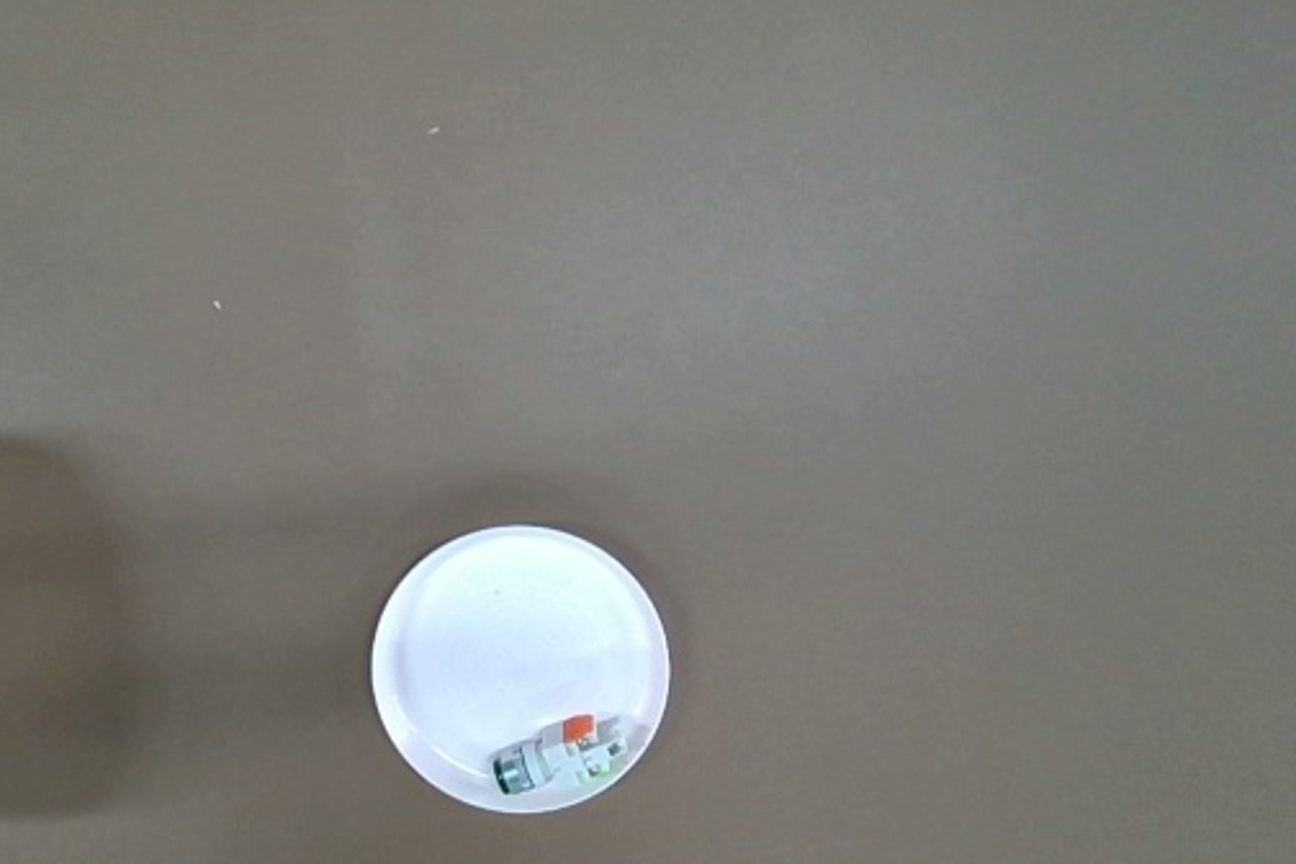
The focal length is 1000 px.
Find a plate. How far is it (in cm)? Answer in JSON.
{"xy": [518, 628], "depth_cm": 62.7}
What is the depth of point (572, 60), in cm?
57.7
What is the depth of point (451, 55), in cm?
58.0
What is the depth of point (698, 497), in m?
0.613
